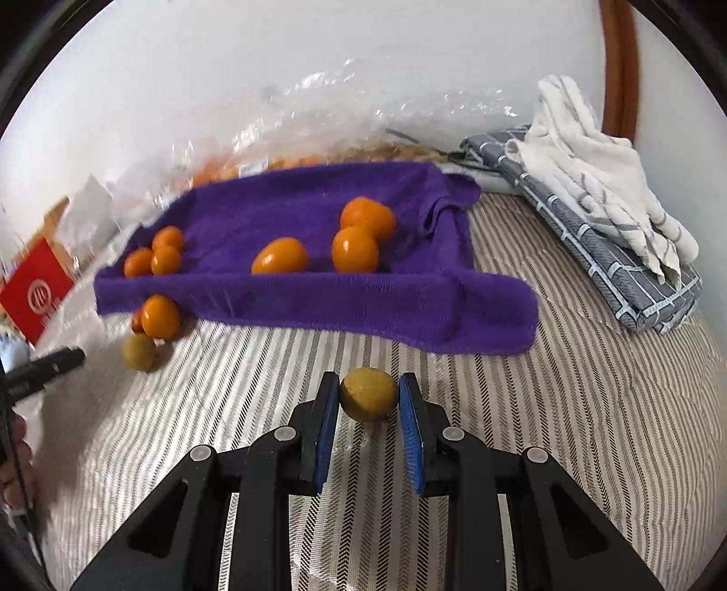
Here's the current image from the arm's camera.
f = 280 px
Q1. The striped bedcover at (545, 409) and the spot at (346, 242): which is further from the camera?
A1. The spot at (346, 242) is further.

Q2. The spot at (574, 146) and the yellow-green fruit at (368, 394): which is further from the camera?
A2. The spot at (574, 146) is further.

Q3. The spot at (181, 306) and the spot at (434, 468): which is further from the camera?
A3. The spot at (181, 306) is further.

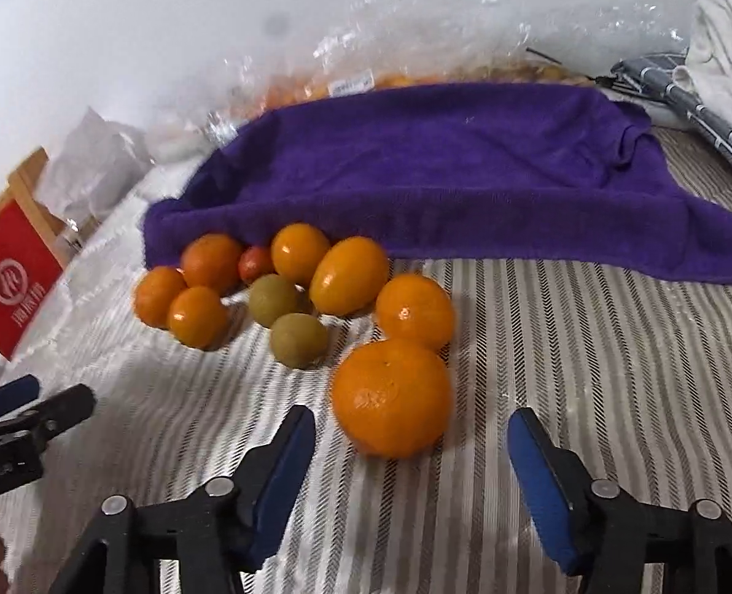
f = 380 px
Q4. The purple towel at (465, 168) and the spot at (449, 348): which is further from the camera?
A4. The purple towel at (465, 168) is further.

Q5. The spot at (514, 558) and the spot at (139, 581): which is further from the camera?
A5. The spot at (514, 558) is further.

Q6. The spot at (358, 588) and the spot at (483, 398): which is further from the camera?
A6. The spot at (483, 398) is further.

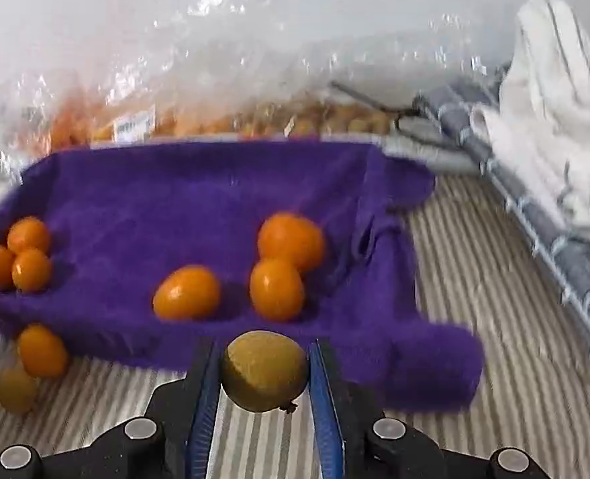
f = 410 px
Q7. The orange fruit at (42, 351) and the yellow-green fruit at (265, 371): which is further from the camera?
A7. The orange fruit is further.

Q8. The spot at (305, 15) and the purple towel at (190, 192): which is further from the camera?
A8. The spot at (305, 15) is further.

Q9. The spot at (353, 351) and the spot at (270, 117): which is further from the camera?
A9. The spot at (270, 117) is further.

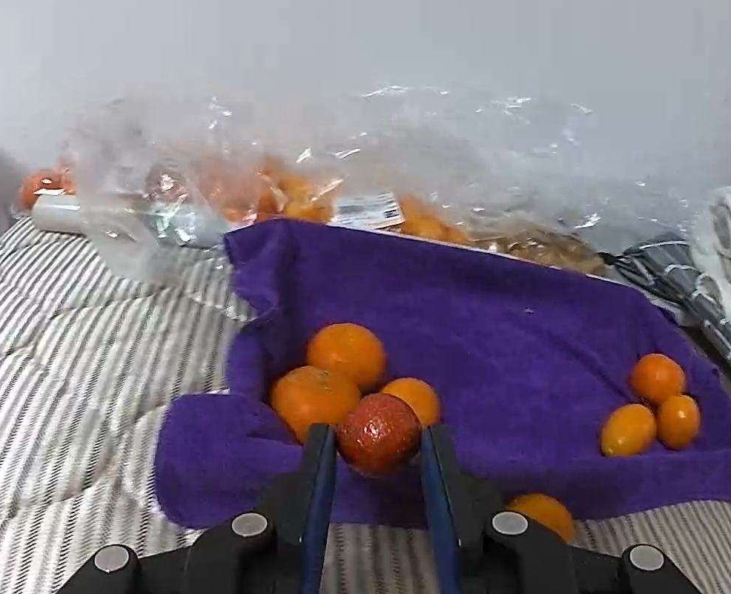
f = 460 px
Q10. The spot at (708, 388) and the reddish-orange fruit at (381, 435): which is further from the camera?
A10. The spot at (708, 388) is further.

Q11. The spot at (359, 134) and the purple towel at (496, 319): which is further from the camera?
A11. The spot at (359, 134) is further.

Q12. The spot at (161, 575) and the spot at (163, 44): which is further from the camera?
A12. The spot at (163, 44) is further.

